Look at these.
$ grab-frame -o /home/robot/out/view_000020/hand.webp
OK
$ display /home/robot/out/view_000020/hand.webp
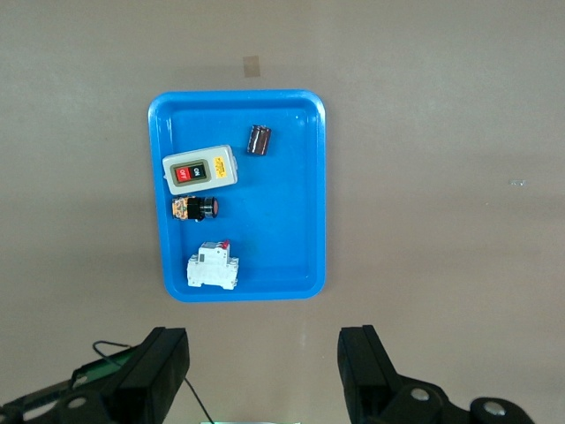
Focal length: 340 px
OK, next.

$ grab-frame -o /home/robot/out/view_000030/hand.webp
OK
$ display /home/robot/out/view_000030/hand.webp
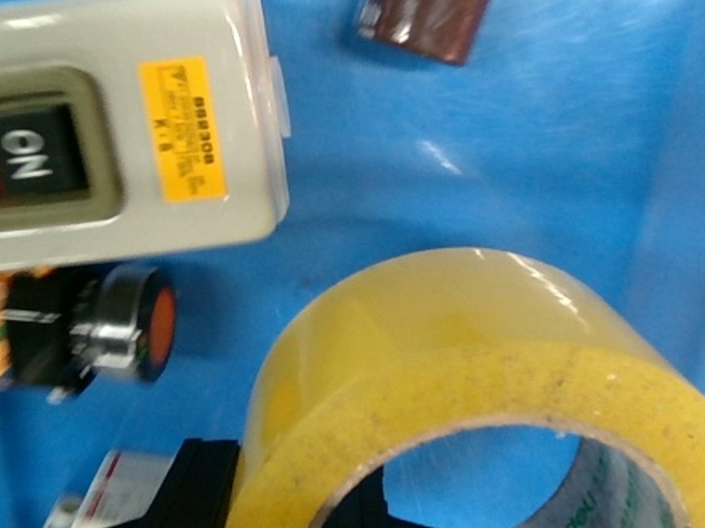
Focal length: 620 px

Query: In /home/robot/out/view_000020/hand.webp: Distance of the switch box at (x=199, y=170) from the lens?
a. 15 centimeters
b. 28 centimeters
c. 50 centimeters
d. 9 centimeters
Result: c
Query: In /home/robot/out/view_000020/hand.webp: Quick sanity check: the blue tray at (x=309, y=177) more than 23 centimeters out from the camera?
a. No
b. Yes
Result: b
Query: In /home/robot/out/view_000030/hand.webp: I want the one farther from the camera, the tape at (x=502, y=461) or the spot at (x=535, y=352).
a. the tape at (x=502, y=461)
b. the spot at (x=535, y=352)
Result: a
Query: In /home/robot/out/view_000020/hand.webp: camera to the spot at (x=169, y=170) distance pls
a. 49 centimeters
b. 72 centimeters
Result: a
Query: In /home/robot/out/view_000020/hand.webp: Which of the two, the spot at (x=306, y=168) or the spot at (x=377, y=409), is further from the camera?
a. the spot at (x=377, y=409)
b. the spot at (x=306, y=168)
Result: b
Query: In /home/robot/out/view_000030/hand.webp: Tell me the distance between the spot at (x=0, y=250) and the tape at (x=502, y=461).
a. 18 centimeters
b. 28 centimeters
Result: a
